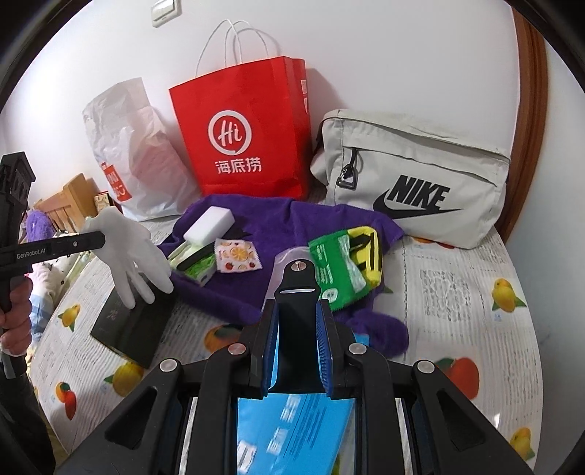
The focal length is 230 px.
If a vertical crop line were drawn between the fruit-print sachet at (x=237, y=256) and the glove, which side, left or right, should you keep to retain the fruit-print sachet at (x=237, y=256)?
right
Should a person facing the camera turn right to look at the glove?
yes
Slicing the image top to bottom at a point between the green packet at (x=340, y=267) and the white sponge, would the white sponge be in the right or left half?
left
After turning the printed photo 360 degrees, which side of the white sponge is the green packet at (x=340, y=267) on, right or left?
right
